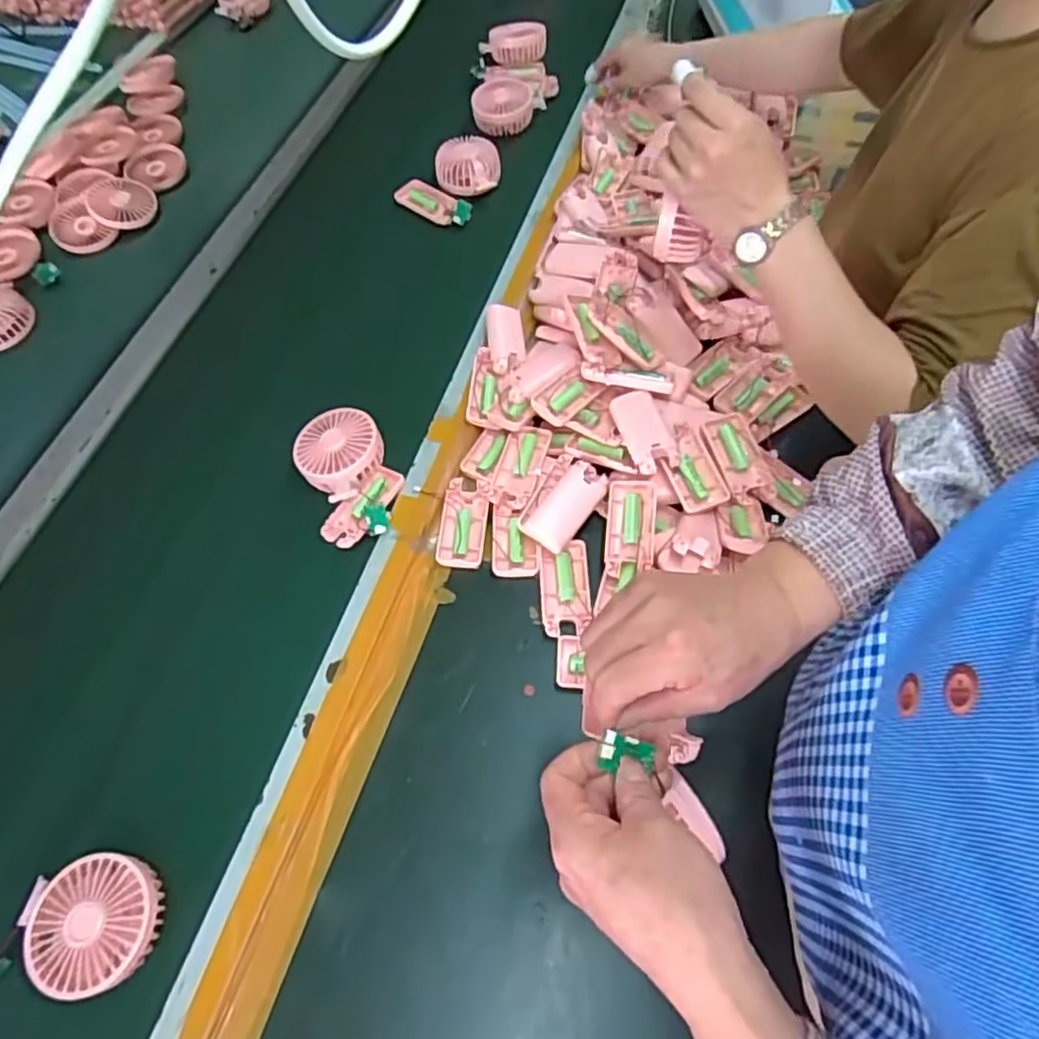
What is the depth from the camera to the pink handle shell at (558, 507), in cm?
68.5
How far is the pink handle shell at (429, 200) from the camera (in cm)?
96.4
